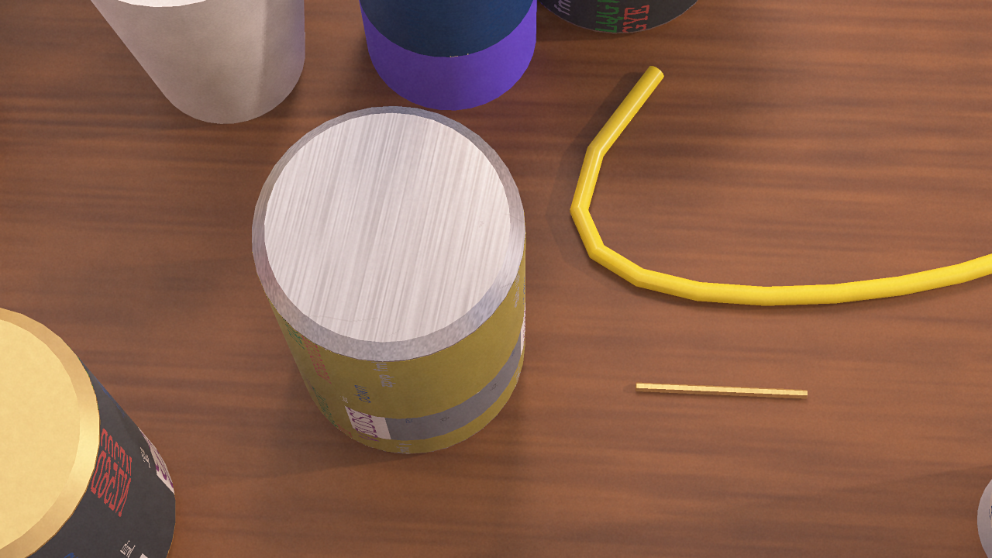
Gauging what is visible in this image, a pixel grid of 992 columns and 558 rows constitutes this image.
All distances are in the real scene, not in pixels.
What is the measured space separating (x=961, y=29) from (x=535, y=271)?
175mm

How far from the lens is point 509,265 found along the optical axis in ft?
1.454

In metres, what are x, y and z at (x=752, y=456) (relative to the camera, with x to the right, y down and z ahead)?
(0.082, 0.057, 0.535)

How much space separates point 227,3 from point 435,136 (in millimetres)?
80

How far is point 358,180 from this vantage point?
450 mm

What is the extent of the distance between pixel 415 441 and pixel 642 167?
128 millimetres

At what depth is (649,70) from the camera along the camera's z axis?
1.891 feet

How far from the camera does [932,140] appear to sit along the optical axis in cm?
57.2

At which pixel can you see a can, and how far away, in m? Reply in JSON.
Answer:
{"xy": [397, 275], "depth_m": 0.441}

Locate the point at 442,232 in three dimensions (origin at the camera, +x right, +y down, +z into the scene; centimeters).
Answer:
(-1.4, -1.2, 44.5)

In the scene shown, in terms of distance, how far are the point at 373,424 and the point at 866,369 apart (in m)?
0.165

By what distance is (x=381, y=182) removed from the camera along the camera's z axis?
1.477 ft

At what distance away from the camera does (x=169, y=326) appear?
21.78 inches

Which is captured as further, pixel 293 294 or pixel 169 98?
pixel 169 98

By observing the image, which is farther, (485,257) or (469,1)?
(469,1)

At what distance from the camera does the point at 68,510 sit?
1.392ft

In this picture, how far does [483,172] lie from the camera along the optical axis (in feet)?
1.479

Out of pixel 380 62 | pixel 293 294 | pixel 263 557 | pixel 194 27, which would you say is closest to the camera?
pixel 293 294
